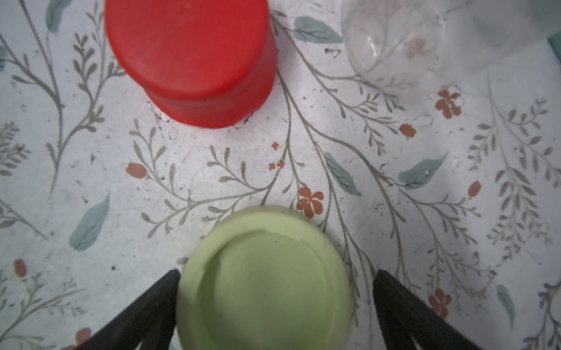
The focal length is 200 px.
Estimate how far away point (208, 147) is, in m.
0.105
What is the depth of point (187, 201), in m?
0.104
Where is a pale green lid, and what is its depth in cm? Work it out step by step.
Position in the image: (263, 293)
Endpoints: (181, 277), (347, 277)
Size in pixels = 347 − 181 = 166 px
Actual size ≈ 7.4 cm
Depth = focal length × actual size ÷ size in pixels = 200 × 7.4 ÷ 166 = 8.9 cm
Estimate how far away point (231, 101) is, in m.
0.087
